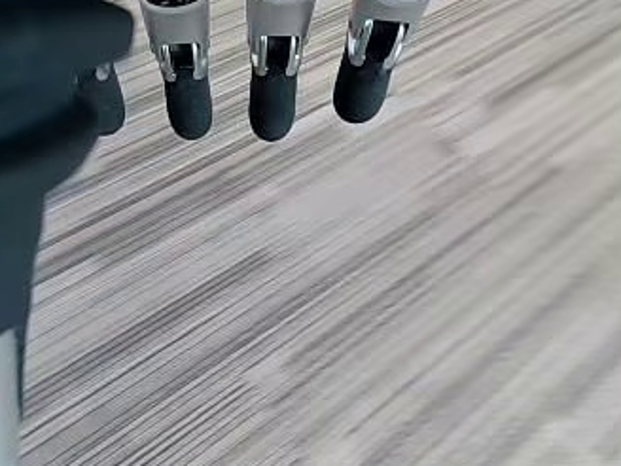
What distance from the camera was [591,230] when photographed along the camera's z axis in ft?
2.595

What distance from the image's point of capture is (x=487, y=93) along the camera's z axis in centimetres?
88.9

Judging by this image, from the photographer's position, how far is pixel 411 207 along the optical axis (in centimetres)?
74.2

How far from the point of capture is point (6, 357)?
0.059m

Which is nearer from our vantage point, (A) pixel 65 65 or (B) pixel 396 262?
(A) pixel 65 65

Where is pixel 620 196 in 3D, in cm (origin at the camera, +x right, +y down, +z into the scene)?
(38.9, -4.4, 83.8)

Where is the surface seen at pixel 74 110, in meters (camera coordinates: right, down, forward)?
(-0.023, -0.012, 0.058)

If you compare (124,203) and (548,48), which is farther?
(548,48)

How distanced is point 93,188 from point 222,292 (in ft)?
0.634

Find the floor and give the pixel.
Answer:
(553, 286)

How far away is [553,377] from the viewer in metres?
0.654

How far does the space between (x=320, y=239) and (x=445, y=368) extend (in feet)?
0.623

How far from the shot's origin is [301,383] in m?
0.580

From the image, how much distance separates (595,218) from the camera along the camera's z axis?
2.636 ft

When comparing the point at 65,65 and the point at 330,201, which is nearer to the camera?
the point at 65,65

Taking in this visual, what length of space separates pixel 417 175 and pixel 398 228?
9.0cm

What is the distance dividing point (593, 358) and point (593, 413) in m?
0.063

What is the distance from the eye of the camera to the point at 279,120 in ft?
0.647
